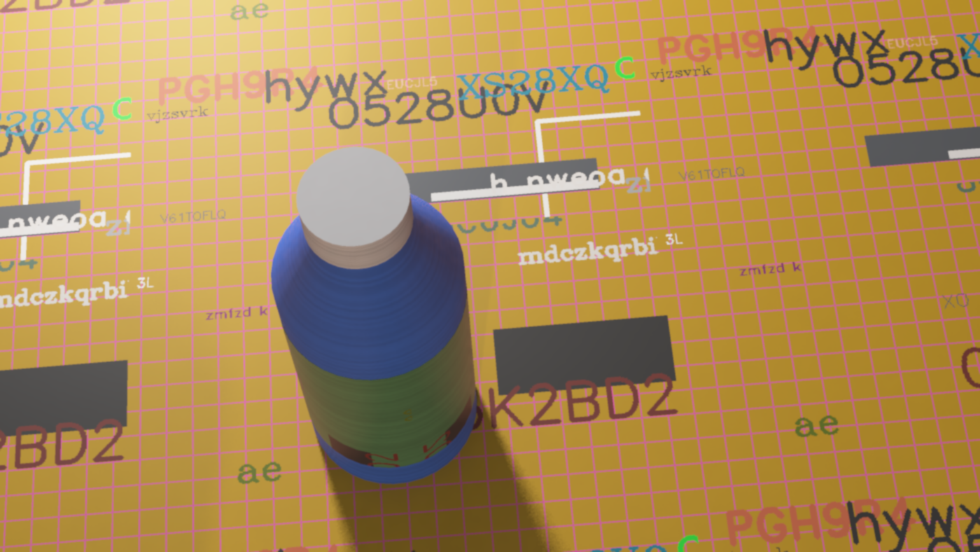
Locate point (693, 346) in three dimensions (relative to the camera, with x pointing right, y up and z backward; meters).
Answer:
(0.069, -0.024, -0.610)

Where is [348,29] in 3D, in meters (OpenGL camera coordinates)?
(-0.053, 0.091, -0.672)

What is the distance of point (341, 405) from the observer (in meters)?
0.54

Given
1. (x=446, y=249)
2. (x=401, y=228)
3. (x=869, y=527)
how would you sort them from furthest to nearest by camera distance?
(x=869, y=527) → (x=446, y=249) → (x=401, y=228)

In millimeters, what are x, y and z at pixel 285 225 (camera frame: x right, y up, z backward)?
(-72, 18, -635)

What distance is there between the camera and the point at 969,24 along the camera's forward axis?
66.5 centimetres

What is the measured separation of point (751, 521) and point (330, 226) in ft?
0.62

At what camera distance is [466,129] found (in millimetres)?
651

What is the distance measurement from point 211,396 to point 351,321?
128 mm

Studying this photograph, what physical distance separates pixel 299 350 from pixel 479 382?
10.3 centimetres

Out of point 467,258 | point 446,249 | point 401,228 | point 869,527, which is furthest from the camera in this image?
point 467,258

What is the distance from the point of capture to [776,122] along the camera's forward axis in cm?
64.8

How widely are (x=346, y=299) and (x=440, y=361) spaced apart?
0.150 feet

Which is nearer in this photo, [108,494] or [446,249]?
[446,249]

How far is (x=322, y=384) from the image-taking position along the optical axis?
0.53m

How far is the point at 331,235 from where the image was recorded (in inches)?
18.52

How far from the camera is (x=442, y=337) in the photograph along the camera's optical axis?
512 millimetres

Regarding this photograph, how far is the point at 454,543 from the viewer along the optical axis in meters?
0.58

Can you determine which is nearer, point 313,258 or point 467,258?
point 313,258

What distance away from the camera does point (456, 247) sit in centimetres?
51.4

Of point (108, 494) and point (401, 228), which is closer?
point (401, 228)

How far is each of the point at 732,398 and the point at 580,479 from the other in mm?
58

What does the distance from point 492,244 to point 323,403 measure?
0.11 meters
